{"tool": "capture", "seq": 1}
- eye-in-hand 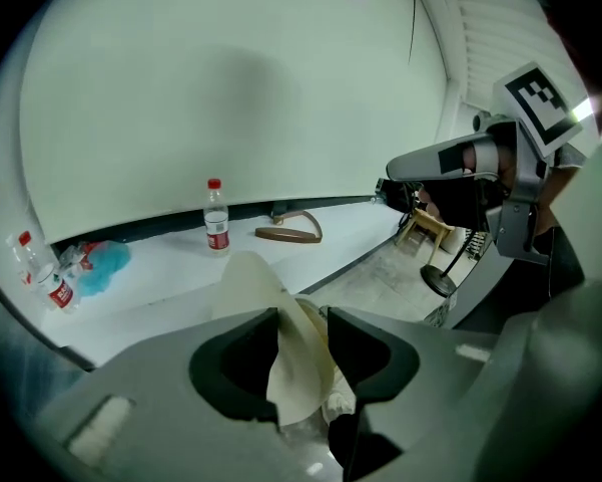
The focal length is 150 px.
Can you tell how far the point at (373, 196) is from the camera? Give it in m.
1.19 meters
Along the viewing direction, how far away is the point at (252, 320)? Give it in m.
0.07 meters
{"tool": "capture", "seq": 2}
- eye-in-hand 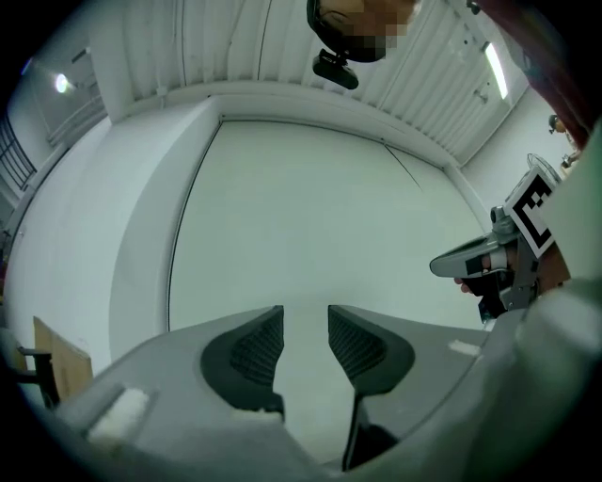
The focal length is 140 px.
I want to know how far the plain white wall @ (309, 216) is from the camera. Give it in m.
0.60 meters
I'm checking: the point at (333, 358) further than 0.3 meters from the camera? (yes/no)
yes
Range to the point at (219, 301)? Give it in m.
0.39 meters
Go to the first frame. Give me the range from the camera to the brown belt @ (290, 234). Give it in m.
0.56 meters
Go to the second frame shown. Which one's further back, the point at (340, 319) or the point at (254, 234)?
the point at (254, 234)
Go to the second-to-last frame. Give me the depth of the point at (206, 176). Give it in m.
0.38 meters
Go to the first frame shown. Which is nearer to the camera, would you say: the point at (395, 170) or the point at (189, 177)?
the point at (395, 170)
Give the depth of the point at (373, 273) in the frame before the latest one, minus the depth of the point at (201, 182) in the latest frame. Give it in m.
0.51 meters
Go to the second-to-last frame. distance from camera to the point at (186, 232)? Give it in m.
0.47 meters
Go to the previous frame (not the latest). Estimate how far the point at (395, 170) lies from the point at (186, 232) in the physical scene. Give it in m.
0.62 meters
